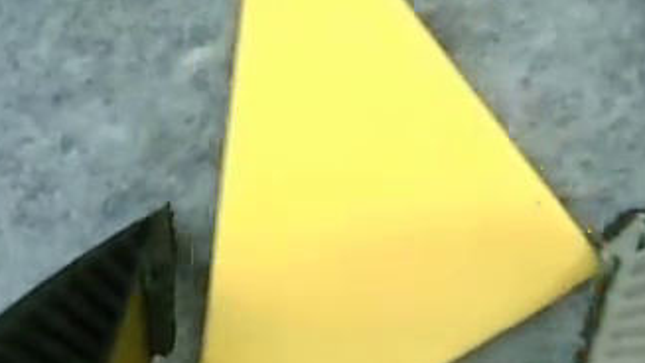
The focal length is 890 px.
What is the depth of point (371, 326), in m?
0.12
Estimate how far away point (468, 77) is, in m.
0.11
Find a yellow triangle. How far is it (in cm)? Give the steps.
Position in the image: (389, 233)
Opposite edges: (224, 169), (561, 208)
Apparent size = sqrt((561 - 224)^2 + (208 - 169)^2) = 339 px
Physical size ≈ 4.3 cm
Depth = focal length * physical size / apparent size = 890 * 4.3 / 339 = 11.3 cm
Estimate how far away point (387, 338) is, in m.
0.12
